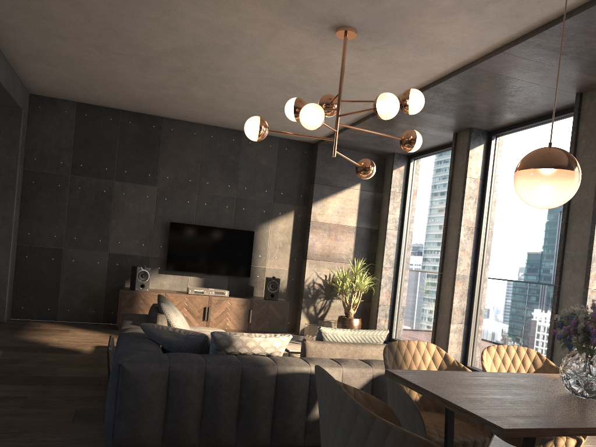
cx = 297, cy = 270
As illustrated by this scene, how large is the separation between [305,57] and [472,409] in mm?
3867

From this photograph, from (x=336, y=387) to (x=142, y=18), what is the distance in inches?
150

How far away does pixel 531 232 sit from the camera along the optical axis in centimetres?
559

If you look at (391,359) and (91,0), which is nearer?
(391,359)

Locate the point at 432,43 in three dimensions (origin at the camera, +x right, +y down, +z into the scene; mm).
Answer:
(1088, -1838, 4169)

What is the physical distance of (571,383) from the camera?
6.92 ft

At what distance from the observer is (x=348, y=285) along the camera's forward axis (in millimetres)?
8051

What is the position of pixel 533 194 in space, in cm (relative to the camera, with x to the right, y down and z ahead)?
(90, -29, 196)

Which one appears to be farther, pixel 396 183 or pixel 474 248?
pixel 396 183

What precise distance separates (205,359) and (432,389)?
145 cm

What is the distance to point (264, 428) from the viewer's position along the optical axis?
302cm

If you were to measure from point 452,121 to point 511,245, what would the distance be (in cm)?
162

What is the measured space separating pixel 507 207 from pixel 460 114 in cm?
121

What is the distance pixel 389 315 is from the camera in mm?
8207

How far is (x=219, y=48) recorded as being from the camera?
471 cm

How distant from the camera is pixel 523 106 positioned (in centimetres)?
530

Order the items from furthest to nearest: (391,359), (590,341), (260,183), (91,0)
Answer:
(260,183)
(91,0)
(391,359)
(590,341)

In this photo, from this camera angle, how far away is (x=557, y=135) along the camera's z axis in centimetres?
536

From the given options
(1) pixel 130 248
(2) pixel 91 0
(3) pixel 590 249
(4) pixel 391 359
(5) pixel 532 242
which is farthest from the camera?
(1) pixel 130 248

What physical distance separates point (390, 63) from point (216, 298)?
404 centimetres

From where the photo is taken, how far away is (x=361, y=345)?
3.52 metres

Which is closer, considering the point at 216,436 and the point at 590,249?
the point at 216,436

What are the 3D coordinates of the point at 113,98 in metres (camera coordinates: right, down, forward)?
(-2.43, -2.26, 6.75)
